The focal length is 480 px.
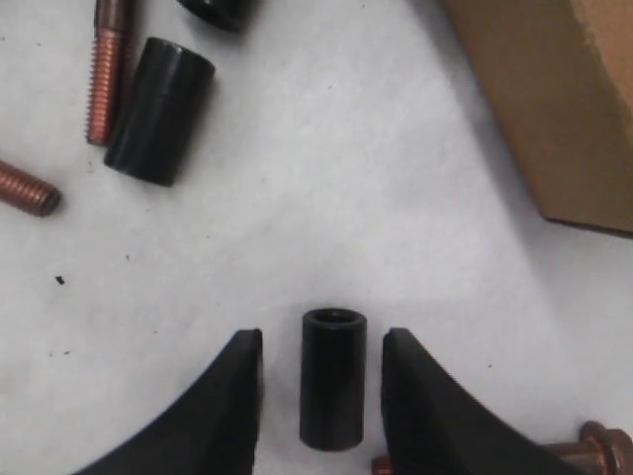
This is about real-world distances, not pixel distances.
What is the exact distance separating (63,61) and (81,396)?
3.79 inches

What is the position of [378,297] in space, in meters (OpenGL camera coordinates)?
(0.017, -0.025, -0.149)

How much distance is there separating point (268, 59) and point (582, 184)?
89 mm

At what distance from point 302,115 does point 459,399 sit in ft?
0.29

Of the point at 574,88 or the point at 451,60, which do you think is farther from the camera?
the point at 451,60

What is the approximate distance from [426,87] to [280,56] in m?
0.04

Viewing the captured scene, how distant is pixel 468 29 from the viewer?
0.13 meters

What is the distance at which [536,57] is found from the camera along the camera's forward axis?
0.11 metres

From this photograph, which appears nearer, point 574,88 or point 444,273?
point 574,88

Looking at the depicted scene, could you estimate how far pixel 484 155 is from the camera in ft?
0.48

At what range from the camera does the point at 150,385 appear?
14.7cm

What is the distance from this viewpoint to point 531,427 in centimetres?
15.9

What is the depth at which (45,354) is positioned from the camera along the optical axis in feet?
0.47

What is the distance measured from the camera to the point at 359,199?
14.5 cm

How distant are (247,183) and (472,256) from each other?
0.07 metres

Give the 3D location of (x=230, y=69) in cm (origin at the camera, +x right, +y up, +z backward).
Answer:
(-2.6, 4.1, -13.8)

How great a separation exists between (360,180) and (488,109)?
0.04 m

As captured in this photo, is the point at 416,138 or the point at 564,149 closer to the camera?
the point at 564,149

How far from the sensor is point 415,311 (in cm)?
15.1

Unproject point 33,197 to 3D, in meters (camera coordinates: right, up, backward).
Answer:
(-0.075, 0.005, -0.127)

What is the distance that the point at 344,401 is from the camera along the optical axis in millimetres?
132
